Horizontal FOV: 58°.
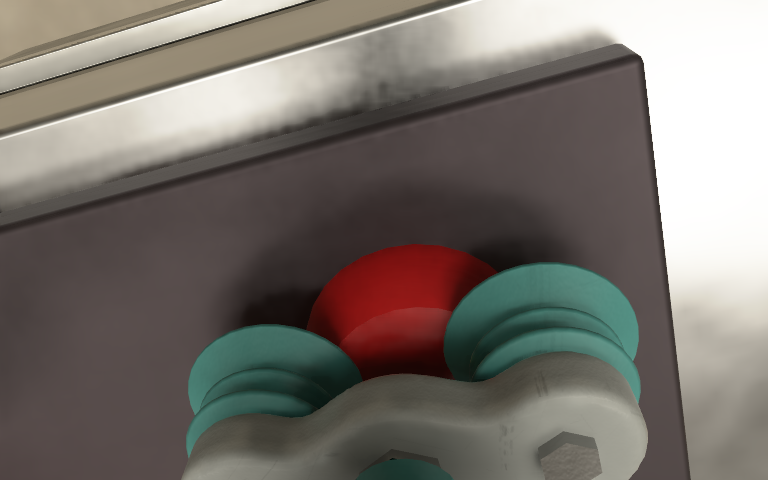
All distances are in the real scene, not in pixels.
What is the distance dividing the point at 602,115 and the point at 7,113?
12.2cm

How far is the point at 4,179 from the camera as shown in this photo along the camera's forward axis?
13.6cm

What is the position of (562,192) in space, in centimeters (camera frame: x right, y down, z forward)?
(3.2, -0.8, 12.3)

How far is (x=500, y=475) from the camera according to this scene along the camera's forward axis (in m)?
0.099

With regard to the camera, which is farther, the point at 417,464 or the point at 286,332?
the point at 286,332

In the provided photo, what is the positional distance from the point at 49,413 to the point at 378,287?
0.080m

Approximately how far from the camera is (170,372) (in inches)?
5.58

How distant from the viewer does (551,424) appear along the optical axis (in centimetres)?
9.4

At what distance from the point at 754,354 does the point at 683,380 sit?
0.63 inches

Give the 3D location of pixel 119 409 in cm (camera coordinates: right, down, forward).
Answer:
(-5.6, 3.6, 14.6)

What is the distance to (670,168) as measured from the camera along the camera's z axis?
0.133m

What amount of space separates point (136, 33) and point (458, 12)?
0.358 m

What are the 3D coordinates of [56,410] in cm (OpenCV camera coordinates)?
(-6.9, 3.6, 14.7)

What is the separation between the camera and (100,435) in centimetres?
15.0

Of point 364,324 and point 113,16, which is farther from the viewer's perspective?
point 113,16

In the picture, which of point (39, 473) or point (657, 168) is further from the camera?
point (39, 473)

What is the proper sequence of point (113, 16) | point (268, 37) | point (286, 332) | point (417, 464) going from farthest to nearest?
point (113, 16) → point (268, 37) → point (286, 332) → point (417, 464)

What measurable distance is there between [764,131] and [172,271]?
115 millimetres

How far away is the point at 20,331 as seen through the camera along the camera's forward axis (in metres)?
0.137

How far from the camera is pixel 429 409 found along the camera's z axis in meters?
0.096

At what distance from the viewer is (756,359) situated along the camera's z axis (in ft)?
0.504

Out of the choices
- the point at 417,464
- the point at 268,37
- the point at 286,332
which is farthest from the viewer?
the point at 268,37

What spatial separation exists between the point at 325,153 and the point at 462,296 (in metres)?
0.034
